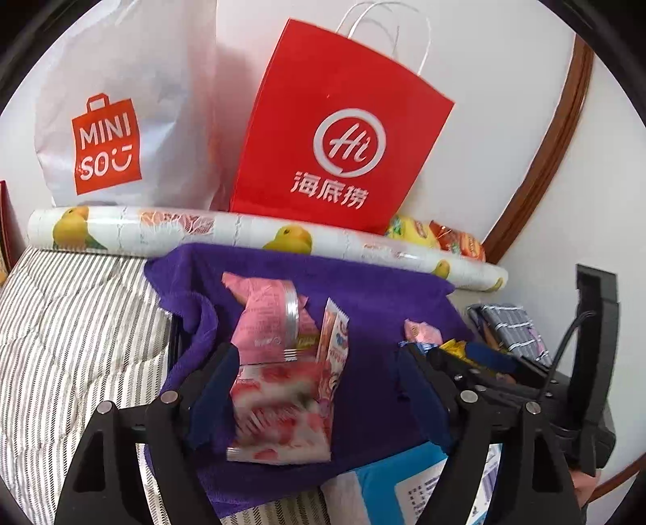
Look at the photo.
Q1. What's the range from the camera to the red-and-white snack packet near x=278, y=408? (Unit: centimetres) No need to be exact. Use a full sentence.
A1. Looking through the camera, the red-and-white snack packet near x=278, y=408 is about 14 centimetres away.

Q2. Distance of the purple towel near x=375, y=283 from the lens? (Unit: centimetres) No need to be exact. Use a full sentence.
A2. The estimated depth of the purple towel near x=375, y=283 from the camera is 31 centimetres.

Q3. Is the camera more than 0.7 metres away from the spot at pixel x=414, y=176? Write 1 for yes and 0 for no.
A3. 0

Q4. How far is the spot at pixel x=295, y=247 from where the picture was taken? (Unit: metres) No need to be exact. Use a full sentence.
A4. The distance from the camera to the spot at pixel x=295, y=247 is 0.26 metres.

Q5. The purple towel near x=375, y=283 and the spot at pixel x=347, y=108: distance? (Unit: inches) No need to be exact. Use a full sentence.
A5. The actual distance between the purple towel near x=375, y=283 and the spot at pixel x=347, y=108 is close to 8 inches.

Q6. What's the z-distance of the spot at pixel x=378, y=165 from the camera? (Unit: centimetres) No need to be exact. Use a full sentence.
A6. The estimated depth of the spot at pixel x=378, y=165 from the camera is 27 centimetres.

